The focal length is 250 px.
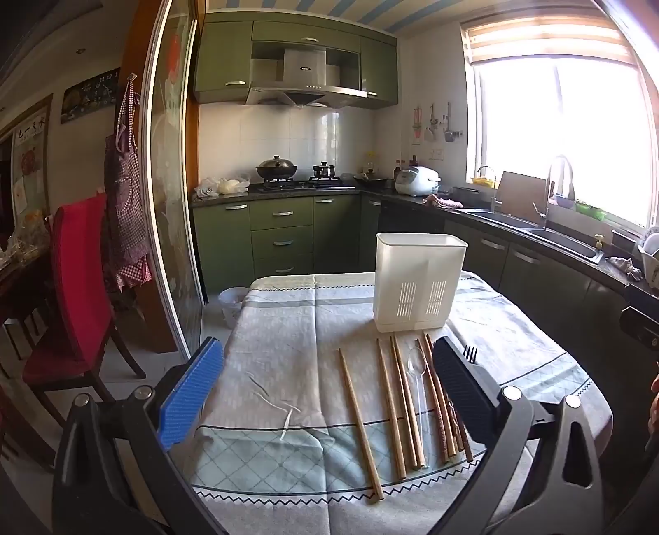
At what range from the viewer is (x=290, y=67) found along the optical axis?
1.545 meters

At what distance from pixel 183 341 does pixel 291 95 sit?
1.881m

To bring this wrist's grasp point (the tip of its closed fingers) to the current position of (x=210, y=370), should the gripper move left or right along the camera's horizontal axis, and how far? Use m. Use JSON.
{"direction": "left", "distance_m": 0.049}

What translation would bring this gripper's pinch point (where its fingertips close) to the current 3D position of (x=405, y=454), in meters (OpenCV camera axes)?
(0.083, 0.161, 0.077)

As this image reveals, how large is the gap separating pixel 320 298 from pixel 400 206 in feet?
3.854

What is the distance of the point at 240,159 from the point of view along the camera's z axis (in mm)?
1961

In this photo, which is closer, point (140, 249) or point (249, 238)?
point (140, 249)

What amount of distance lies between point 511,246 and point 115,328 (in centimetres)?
182.7

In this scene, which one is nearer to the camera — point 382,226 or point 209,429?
point 209,429

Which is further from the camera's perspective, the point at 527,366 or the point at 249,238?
the point at 249,238

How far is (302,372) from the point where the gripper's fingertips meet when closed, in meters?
0.230

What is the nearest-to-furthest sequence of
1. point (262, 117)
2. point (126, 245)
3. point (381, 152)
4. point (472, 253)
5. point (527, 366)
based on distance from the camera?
1. point (527, 366)
2. point (126, 245)
3. point (472, 253)
4. point (262, 117)
5. point (381, 152)

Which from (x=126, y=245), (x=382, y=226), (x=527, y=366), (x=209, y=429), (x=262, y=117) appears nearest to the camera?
(x=209, y=429)

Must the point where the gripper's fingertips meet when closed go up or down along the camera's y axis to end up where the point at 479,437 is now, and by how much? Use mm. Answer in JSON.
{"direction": "down", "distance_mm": 20}

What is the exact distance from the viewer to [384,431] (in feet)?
0.783

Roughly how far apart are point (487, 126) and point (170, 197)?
6.843ft

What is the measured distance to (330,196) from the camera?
6.059ft

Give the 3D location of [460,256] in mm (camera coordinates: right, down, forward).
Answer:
(209, -21, 358)

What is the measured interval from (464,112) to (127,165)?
208.8 cm

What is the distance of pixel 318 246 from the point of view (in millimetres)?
1975

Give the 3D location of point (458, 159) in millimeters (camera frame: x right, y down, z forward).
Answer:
(978, -823, 1580)

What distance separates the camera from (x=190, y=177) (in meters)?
1.563

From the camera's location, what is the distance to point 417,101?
1761 mm

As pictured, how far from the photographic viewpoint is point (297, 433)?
23.6cm

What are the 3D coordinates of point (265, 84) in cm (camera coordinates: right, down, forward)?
(-44.8, -133.0, 142.4)

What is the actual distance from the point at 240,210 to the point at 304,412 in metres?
1.595

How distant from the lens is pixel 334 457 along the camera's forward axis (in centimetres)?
20.8
